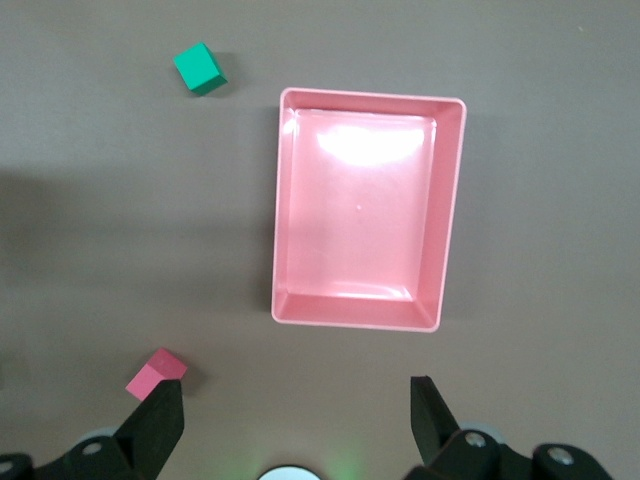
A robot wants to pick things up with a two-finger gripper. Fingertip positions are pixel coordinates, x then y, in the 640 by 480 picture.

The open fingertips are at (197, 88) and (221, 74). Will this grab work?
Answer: No

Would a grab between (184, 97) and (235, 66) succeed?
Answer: Yes

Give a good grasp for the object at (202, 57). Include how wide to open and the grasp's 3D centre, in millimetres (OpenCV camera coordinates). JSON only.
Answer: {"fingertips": [[182, 83], [225, 60]], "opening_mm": 72, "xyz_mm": [-173, -249, 563]}

